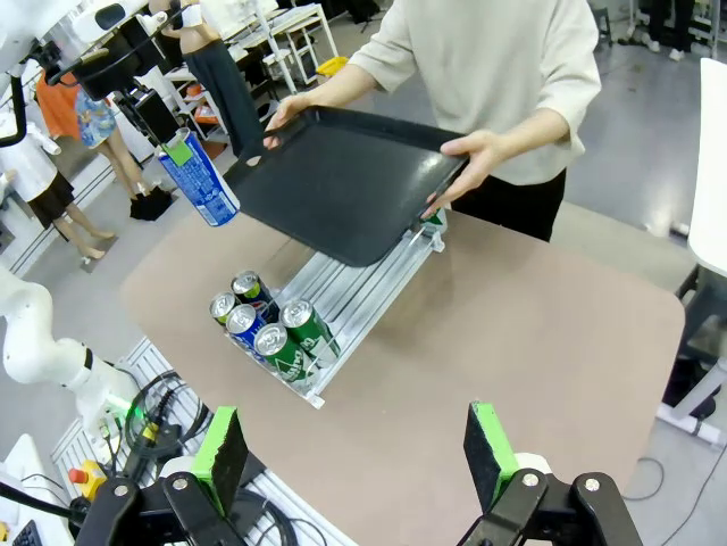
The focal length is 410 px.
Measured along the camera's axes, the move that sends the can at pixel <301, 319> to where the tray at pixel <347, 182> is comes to 62 mm right, 206 mm up and 53 mm forward.
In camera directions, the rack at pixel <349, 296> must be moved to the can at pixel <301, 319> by 61 mm left, 26 mm down and 179 mm back.
